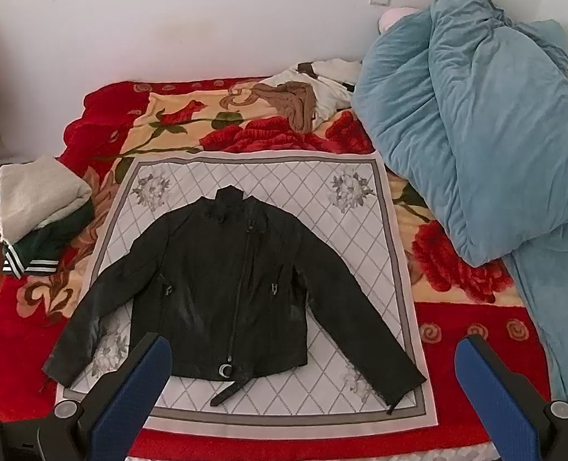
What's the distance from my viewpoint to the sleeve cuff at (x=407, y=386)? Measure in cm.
61.5 centimetres

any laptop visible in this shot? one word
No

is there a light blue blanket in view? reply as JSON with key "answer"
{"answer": "yes"}

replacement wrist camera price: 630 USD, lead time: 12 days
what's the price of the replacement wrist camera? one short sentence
The replacement wrist camera costs 630 USD.

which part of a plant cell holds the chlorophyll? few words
the chloroplasts

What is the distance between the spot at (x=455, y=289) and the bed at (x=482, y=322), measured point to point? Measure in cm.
11.3 centimetres

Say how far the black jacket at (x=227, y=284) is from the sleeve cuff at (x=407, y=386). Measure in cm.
45.5 centimetres

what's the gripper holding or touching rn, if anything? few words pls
nothing, it's empty

